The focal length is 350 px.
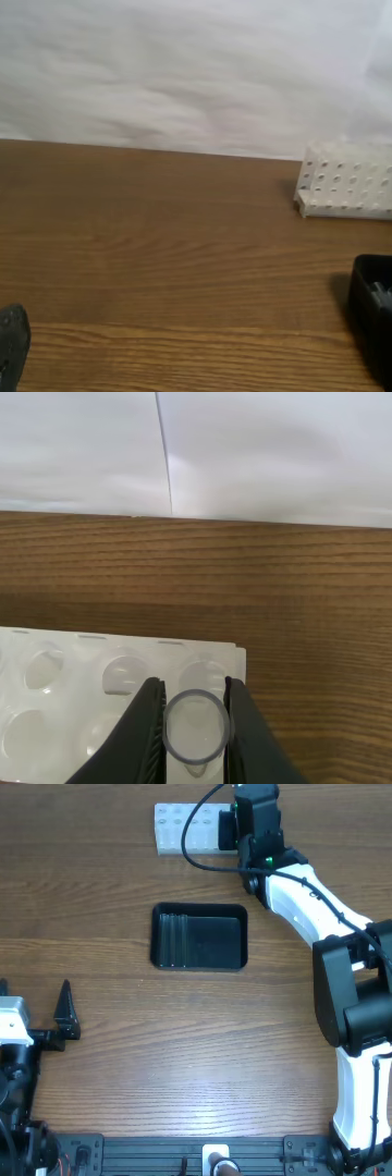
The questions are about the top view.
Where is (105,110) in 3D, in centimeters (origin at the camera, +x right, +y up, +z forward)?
(-15.3, 14.4, 59.6)

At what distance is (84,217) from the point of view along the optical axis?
17.14 inches

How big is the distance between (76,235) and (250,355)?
23.0 centimetres

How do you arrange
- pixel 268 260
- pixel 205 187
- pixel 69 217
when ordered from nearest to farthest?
1. pixel 268 260
2. pixel 69 217
3. pixel 205 187

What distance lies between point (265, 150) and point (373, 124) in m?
0.192

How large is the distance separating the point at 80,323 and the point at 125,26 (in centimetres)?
43.2

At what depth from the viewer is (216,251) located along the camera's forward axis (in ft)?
1.312

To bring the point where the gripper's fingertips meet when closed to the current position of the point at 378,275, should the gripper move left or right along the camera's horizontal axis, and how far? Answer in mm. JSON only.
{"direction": "right", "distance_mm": 179}

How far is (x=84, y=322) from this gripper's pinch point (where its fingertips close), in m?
0.238

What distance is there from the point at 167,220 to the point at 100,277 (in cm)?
12.1

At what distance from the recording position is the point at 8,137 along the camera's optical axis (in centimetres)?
61.8

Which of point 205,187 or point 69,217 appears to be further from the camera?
point 205,187

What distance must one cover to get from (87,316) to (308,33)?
50.1cm

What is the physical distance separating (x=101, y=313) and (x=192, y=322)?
0.263ft

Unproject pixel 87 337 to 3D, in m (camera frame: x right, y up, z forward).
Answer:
(-0.089, -0.116, 0.289)

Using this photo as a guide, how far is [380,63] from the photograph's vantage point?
0.562m

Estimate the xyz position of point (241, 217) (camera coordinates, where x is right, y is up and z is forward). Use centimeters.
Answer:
(6.0, -2.8, 46.6)

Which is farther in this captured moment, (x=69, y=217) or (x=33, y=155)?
(x=33, y=155)

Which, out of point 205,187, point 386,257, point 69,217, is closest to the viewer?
point 386,257

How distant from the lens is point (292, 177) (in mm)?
583

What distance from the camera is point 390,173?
452mm

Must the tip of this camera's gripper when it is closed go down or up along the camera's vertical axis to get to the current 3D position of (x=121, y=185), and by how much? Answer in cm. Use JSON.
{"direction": "up", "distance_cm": 5.1}

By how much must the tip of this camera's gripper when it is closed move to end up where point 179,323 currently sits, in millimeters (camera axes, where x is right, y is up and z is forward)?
(-16, -76, 212)

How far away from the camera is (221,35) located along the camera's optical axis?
538 millimetres

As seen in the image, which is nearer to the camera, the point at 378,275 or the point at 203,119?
the point at 378,275

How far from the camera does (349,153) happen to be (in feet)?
1.497

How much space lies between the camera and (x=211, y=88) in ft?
1.899
